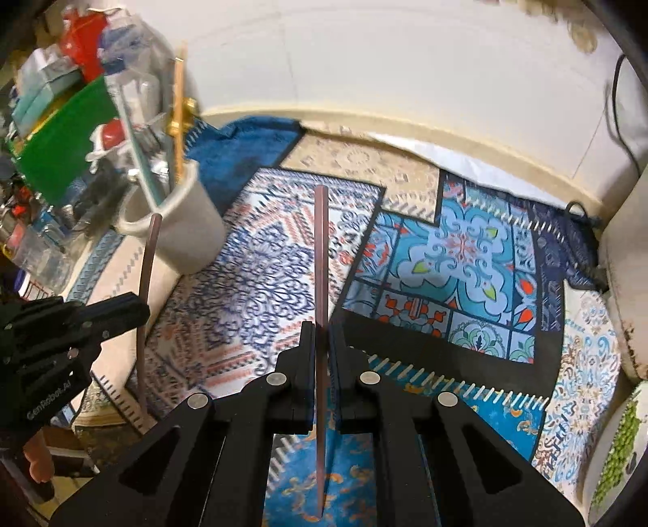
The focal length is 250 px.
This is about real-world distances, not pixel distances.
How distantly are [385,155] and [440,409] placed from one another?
1.043 feet

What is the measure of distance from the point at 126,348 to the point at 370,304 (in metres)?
0.27

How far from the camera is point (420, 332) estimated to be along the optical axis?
190 millimetres

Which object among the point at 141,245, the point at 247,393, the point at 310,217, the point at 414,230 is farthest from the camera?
the point at 141,245

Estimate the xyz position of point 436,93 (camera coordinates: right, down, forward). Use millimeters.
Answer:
(151, -222, 232)

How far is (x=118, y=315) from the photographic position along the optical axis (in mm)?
116

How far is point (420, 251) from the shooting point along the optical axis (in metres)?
0.23

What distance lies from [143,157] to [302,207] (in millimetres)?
190

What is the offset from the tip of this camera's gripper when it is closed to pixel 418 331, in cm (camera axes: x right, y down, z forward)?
(8.3, 1.6, 6.1)

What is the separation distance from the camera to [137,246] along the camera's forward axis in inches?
11.49

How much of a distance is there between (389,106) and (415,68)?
72mm

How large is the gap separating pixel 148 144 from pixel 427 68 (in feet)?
1.43

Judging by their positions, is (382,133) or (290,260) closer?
(290,260)

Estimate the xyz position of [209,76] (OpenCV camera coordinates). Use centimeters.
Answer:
(-19.3, -34.6, 31.9)

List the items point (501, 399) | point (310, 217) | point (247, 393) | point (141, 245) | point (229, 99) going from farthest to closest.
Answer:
point (229, 99) > point (141, 245) > point (310, 217) > point (501, 399) > point (247, 393)

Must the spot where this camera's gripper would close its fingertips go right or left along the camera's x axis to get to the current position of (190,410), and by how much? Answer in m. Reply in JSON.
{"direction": "left", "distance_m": 0.040}

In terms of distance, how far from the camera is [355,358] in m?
0.10

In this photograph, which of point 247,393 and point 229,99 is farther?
point 229,99

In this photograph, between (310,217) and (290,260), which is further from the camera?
(310,217)

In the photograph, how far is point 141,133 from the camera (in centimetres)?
29.1

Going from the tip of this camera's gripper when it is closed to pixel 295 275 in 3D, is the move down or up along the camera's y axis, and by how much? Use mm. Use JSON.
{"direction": "up", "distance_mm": 29}

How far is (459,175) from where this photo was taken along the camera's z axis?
10.68 inches

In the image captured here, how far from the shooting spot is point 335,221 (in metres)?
0.26

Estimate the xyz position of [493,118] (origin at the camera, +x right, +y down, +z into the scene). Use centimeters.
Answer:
(22.7, -19.3, 21.8)

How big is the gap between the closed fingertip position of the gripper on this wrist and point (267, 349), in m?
0.09

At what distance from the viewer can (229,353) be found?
0.20 m
